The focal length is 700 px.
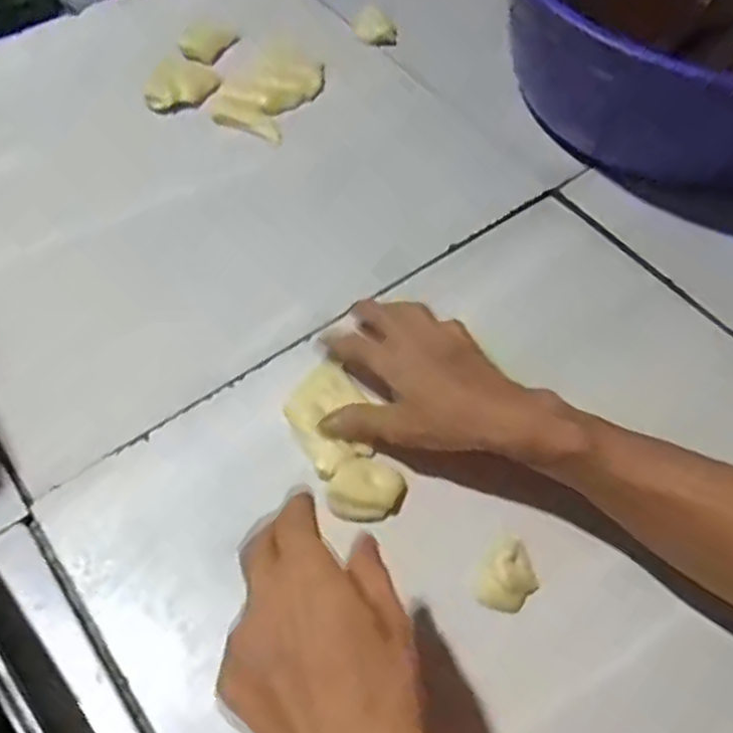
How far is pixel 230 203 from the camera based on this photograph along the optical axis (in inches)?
27.81

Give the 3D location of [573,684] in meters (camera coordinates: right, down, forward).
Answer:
(0.126, 0.193, 0.420)

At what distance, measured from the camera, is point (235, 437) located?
22.56 inches

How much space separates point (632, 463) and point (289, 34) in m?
0.576

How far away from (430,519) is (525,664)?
0.345ft

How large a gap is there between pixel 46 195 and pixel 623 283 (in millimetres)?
570

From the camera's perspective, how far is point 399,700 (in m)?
0.271

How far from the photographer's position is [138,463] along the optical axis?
0.524 meters

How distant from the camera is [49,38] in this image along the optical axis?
67.1 centimetres

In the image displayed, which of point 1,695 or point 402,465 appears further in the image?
point 402,465

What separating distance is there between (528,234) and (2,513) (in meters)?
0.470

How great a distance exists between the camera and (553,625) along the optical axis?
43.4 centimetres

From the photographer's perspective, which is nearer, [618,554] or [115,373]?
[618,554]

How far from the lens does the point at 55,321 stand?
1.998 feet

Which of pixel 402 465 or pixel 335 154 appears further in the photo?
pixel 335 154

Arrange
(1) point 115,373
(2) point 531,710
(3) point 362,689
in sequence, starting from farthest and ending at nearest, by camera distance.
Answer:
1. (1) point 115,373
2. (2) point 531,710
3. (3) point 362,689

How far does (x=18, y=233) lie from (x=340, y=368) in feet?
1.399

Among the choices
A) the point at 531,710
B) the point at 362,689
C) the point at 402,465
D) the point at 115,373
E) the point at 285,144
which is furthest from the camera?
the point at 285,144

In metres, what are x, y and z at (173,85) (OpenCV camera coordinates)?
(-0.185, -0.268, 0.676)

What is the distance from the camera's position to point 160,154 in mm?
705

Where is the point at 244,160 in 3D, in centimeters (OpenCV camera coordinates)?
(-11.8, -20.0, 68.5)

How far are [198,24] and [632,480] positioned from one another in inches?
23.93

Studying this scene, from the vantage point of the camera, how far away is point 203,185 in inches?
27.81
